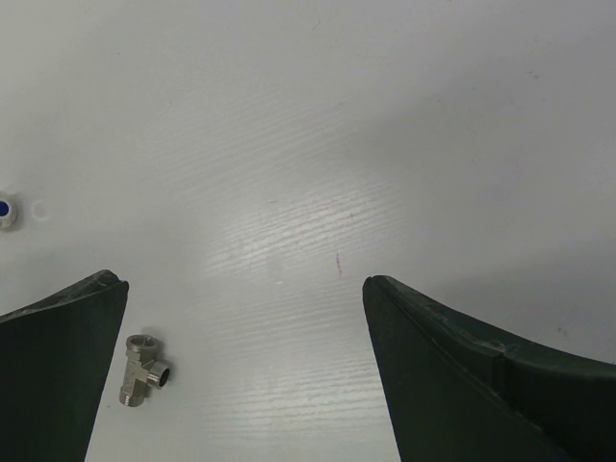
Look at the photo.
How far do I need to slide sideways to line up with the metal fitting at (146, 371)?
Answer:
left 8.0cm
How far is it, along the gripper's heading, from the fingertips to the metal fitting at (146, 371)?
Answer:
about 4.3cm
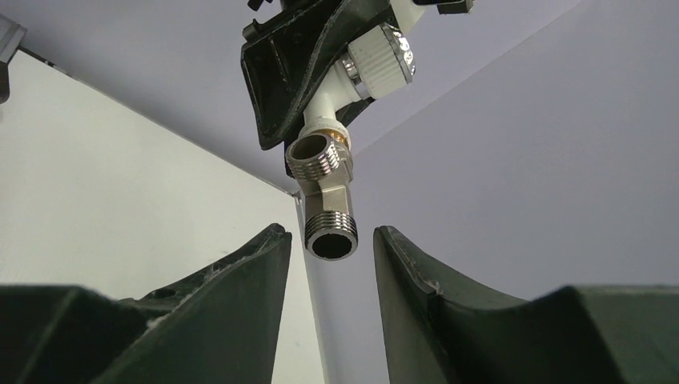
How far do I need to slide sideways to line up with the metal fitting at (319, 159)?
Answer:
left 0.5cm
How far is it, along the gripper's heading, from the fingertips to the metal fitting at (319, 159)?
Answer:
about 2.4cm
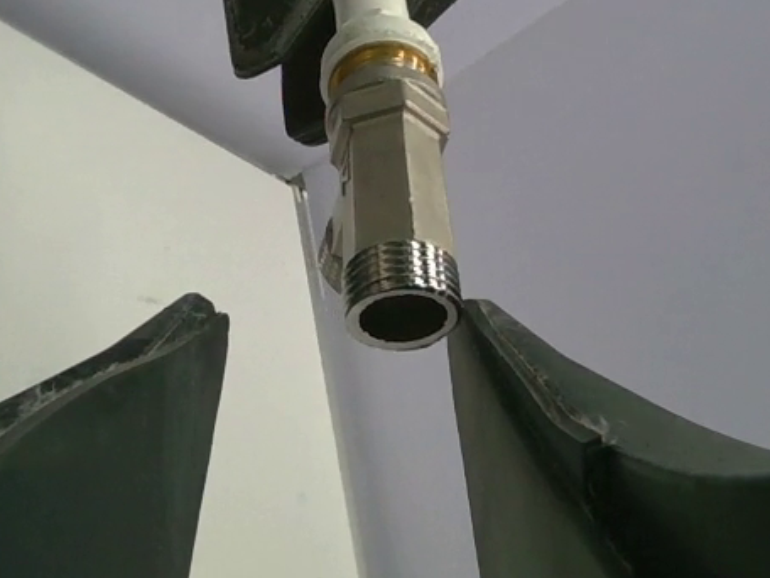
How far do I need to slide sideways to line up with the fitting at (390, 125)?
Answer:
right 1.1cm
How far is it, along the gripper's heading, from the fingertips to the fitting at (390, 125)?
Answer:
about 2.8cm
